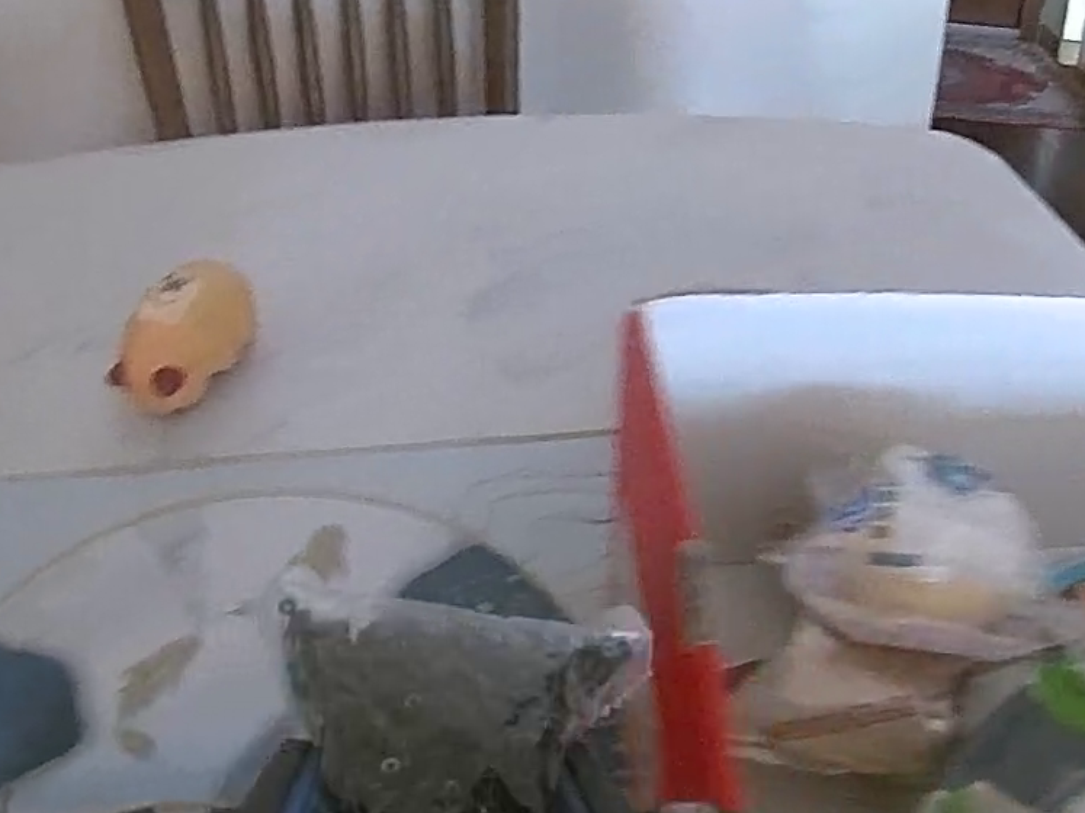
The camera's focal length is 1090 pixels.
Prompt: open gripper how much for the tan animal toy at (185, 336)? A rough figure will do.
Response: ~4 cm

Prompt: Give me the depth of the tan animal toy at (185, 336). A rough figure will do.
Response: ~42 cm

